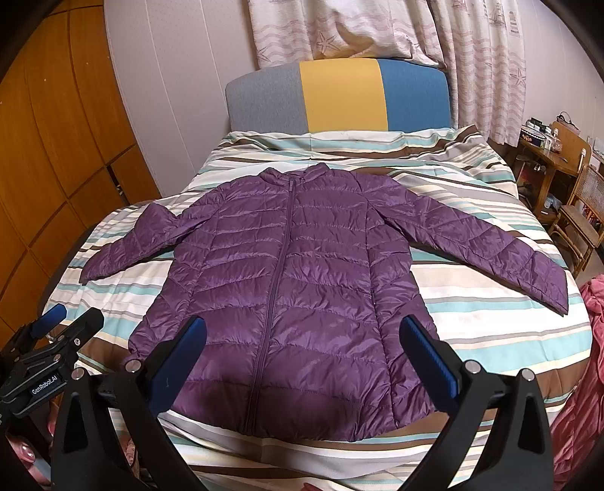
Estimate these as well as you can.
Tell me which of point (479,226) and point (318,404) is more distant from the lens. Tell me briefly. Answer: Point (479,226), I'd say.
distance from camera to point (121,362)? Use inches. Round it. Tell me briefly. Answer: 11 inches or so.
Any idea how far point (257,59) is from point (318,404)? Use inches. Round it. Tell me briefly. Answer: 59 inches or so.
In this image, is point (335,260) over 22 inches away from the camera? Yes or no? Answer: No
